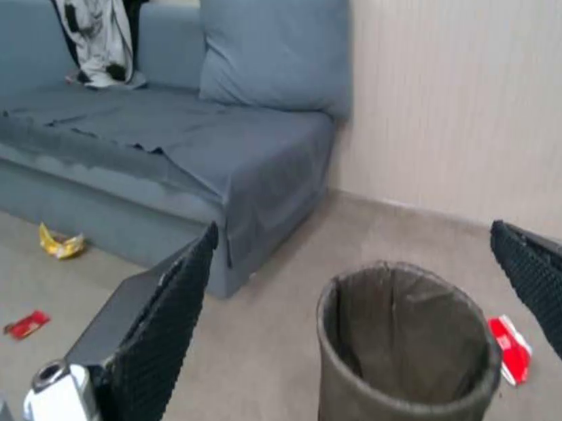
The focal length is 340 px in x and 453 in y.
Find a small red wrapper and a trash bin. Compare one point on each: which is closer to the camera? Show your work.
Small red wrapper: at (20, 330), depth ≈ 80.4 cm
Trash bin: at (412, 355), depth ≈ 60.0 cm
Compare the depths: 60.0 < 80.4
Answer: trash bin
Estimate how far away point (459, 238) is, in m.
1.349
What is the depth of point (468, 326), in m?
0.528
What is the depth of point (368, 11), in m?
1.347
